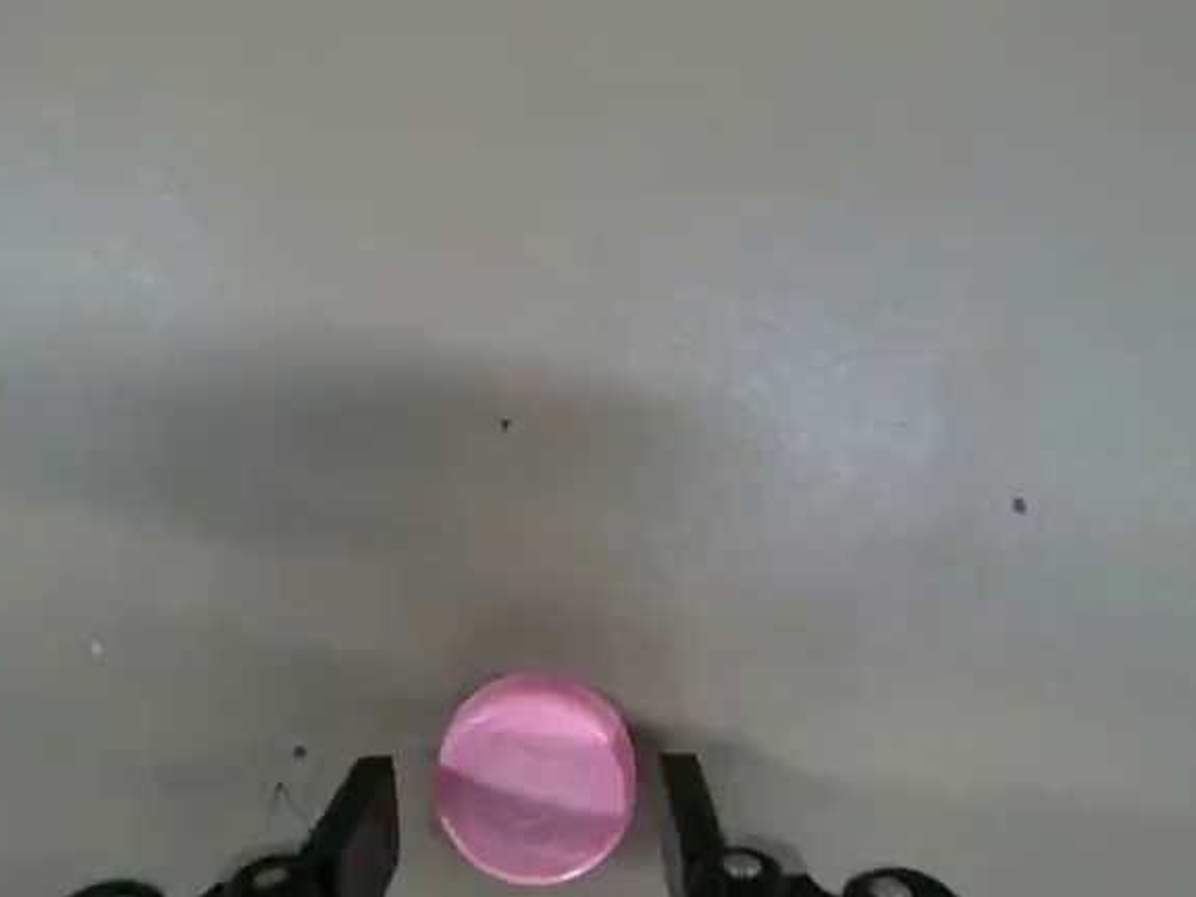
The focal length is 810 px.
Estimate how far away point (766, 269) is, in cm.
15.1
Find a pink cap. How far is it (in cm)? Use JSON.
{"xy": [535, 775], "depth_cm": 14.7}
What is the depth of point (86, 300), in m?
0.16
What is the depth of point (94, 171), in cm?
15.4
